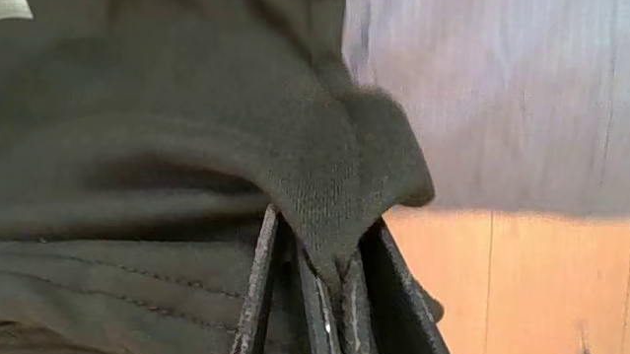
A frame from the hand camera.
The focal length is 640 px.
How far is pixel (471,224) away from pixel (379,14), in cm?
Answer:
roughly 62.4 cm
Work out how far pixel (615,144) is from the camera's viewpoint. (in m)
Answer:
Looks like 0.370 m.
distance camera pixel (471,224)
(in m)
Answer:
Close to 0.930 m.
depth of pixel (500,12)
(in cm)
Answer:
The camera is 35.2 cm from pixel (500,12).
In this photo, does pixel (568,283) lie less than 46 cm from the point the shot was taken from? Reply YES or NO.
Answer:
NO
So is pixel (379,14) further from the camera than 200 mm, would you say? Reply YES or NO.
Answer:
YES
